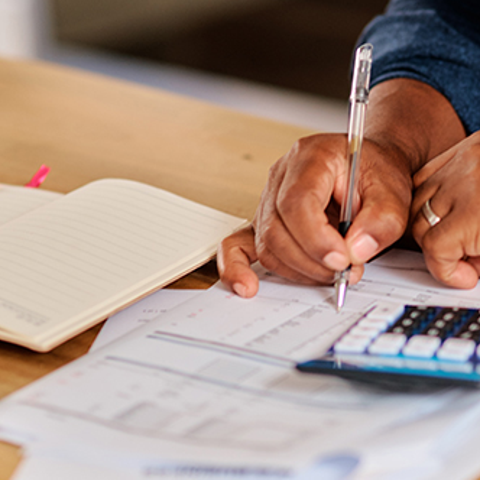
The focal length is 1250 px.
In the real world, the longest dimension of the silver pen is about 5.6 in.
Depth-wise, of the black calculator and the pen clip, the nearer is the black calculator.
Relative to the camera, the silver pen sits at a depth of 26.1 in.
